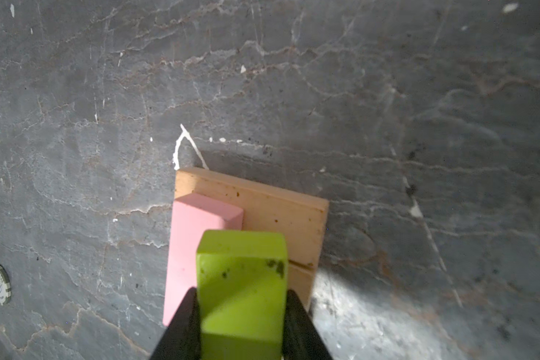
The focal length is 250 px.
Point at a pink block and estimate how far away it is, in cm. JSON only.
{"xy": [198, 213], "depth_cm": 10.4}
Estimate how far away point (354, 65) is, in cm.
9.9
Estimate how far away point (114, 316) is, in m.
0.183
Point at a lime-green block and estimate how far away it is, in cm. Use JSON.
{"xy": [242, 259], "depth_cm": 7.7}
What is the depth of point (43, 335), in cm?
23.5
